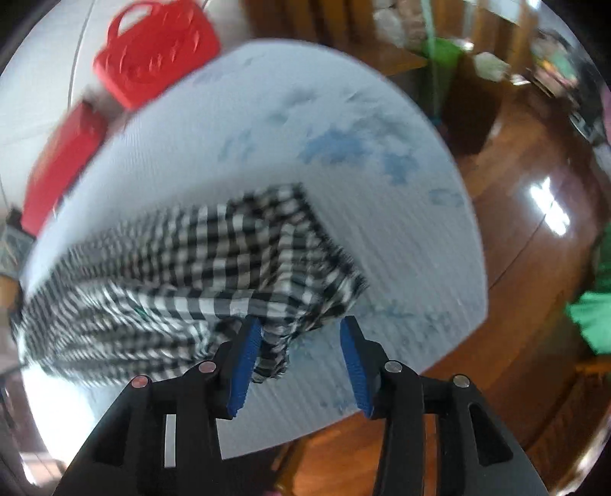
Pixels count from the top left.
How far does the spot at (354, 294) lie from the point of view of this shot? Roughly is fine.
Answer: 7 inches from the camera.
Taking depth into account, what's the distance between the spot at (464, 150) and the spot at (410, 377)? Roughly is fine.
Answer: Around 57 inches, point to point.
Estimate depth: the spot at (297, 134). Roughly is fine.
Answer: It's about 10 inches away.
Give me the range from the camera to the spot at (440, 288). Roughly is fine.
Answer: Roughly 7 inches.
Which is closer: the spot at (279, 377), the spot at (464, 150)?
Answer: The spot at (279, 377) is closest.
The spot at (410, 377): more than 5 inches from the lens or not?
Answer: nope
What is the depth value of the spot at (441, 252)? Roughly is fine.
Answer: I'd say 7 inches.
